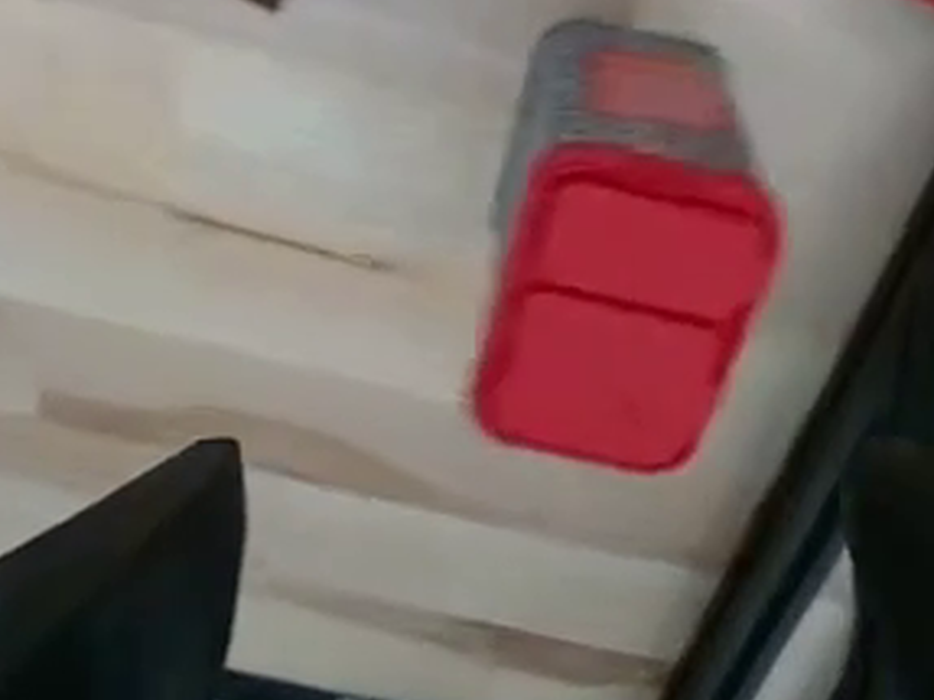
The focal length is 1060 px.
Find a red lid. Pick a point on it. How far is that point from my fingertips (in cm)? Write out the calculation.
Where the fingertips would meet: at (572, 494), depth ≈ 10.9 cm
Red lid: at (645, 239), depth ≈ 18.5 cm
Ahead = object depth − fingertip depth = 18.5 − 10.9 = 7.6 cm
Right of the fingertips ≈ 2.0 cm
Down from the fingertips ≈ -3.1 cm
Total distance = √(ahead² + right² + down²) = √(7.6² + 2.0² + (-3.1)²) = 8.4 cm
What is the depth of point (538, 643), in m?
0.369
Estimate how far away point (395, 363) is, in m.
0.307
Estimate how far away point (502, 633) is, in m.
0.368
